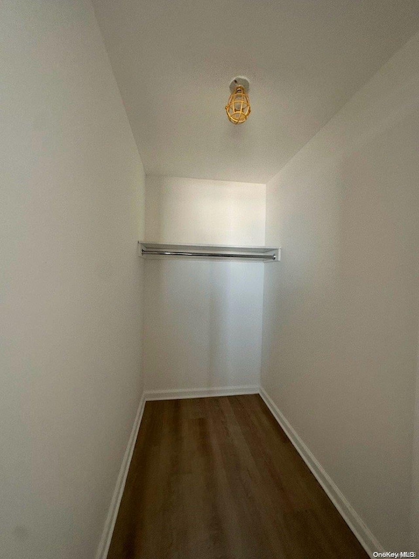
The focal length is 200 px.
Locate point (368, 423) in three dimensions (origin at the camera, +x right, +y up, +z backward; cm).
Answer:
(78, -71, -99)

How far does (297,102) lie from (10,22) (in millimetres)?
1321

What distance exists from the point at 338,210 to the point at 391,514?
1.48 metres

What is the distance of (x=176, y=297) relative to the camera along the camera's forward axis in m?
2.17

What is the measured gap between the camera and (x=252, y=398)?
2.24 meters

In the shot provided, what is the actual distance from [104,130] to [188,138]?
31.8 inches

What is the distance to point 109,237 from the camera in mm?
1029

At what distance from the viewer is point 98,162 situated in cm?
86

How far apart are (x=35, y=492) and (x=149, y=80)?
1707mm

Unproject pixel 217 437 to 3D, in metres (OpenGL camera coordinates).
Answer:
(0.07, -1.30, -1.67)

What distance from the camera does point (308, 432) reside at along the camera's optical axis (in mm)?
1449

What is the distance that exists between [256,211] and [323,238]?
1118 mm

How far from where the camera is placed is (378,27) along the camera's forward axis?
81 centimetres

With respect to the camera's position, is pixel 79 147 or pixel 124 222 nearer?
pixel 79 147

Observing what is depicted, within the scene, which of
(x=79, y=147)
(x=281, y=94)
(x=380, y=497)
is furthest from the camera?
(x=281, y=94)

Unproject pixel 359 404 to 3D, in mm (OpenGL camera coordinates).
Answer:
(778, -647, -1051)

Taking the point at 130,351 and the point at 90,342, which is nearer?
the point at 90,342

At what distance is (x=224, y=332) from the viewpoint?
2254mm

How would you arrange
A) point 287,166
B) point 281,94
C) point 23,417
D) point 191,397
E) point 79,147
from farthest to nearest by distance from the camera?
point 191,397
point 287,166
point 281,94
point 79,147
point 23,417

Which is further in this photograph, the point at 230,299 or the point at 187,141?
the point at 230,299

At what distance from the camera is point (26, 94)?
459mm

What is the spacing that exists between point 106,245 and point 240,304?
161 cm

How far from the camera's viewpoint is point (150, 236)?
2.15m
